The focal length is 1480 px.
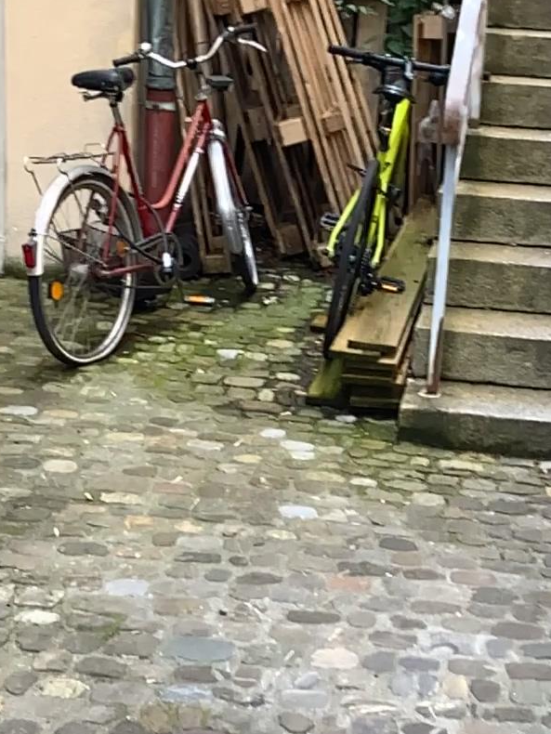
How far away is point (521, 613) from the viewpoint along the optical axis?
332cm

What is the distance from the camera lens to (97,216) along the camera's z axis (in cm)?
492

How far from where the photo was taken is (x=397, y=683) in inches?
118

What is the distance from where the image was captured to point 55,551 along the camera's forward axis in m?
3.56

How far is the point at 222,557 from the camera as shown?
3.55 meters
